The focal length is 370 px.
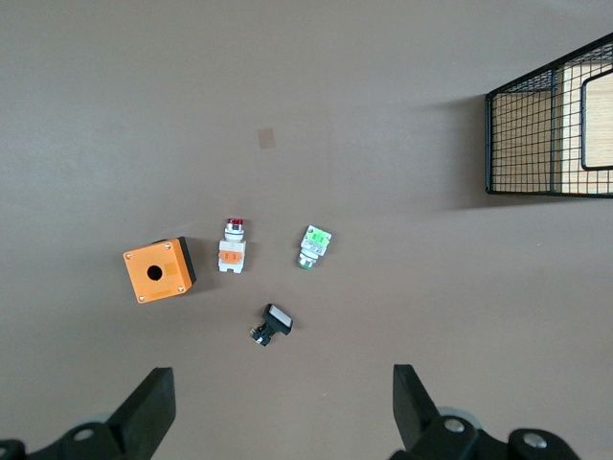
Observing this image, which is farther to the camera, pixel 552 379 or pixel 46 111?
pixel 552 379

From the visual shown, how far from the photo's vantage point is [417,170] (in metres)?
0.587

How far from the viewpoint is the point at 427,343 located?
62.5cm

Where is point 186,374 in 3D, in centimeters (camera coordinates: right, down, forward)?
(-20.4, 23.2, 61.2)

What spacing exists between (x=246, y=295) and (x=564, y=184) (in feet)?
1.527

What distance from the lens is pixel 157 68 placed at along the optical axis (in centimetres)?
54.9

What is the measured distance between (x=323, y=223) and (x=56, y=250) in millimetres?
419

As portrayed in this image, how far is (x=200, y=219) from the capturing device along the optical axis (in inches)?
22.88

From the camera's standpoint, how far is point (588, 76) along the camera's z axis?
0.424 meters

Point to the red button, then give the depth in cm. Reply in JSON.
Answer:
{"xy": [233, 254], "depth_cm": 56.5}

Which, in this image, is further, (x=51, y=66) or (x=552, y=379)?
(x=552, y=379)

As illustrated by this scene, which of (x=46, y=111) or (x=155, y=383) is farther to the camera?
(x=46, y=111)

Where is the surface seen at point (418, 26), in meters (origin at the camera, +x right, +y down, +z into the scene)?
(0.165, -0.315, 0.559)

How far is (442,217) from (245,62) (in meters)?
0.389

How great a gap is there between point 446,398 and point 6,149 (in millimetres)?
812

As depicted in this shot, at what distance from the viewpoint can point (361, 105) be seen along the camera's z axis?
22.44 inches

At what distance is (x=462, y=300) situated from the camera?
61.8 centimetres

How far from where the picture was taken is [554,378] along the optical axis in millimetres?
644
